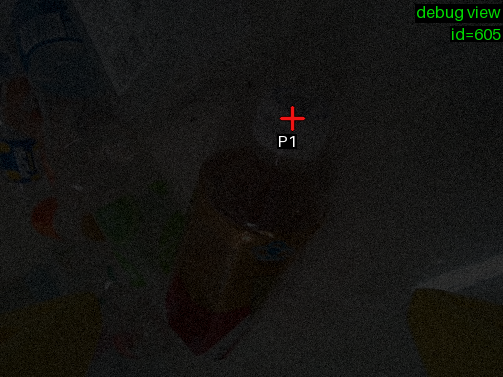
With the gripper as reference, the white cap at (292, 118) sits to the right.
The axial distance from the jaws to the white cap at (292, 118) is 42 millimeters.
